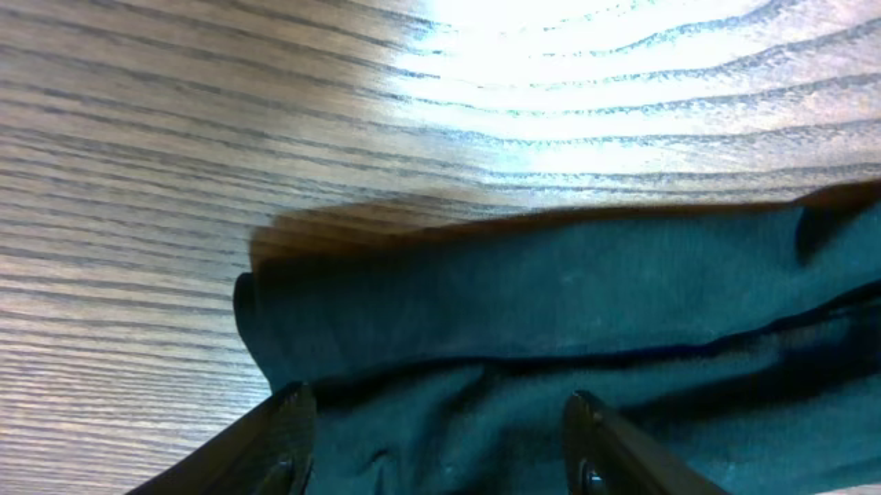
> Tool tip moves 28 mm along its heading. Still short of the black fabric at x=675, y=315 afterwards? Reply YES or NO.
YES
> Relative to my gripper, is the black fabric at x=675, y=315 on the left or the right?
right
